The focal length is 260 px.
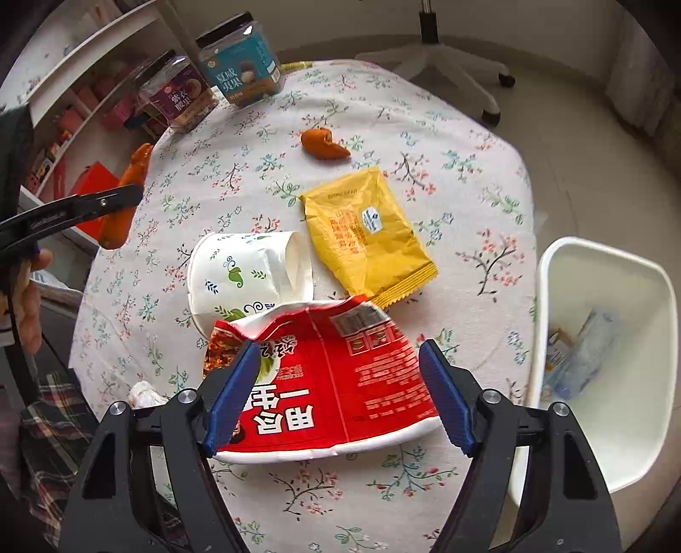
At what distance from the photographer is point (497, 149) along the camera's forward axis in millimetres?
209

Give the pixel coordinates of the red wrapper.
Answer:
[336, 383]

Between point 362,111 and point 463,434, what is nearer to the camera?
point 463,434

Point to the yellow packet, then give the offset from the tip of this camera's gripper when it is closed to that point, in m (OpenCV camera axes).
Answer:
[366,238], offset (0.018, -0.066, 0.062)

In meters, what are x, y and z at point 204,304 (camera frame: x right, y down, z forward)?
(-0.097, 0.019, 0.170)

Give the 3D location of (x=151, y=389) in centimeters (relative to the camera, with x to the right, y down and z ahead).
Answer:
(-18.1, 10.6, 18.7)

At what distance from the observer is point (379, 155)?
0.767 feet

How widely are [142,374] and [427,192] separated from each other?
13.28 inches

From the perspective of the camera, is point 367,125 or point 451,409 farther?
point 367,125

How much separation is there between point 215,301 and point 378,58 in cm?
94.1

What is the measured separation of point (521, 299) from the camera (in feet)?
0.511

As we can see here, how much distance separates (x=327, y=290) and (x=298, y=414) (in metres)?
0.092

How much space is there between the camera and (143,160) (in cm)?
14.9

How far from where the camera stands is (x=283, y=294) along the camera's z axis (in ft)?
0.523

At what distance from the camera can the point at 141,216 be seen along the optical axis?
313 mm

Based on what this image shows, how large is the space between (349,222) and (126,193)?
0.597 feet

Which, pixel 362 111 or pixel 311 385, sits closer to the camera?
pixel 311 385

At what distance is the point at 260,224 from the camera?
237mm

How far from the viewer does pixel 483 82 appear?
0.620 metres
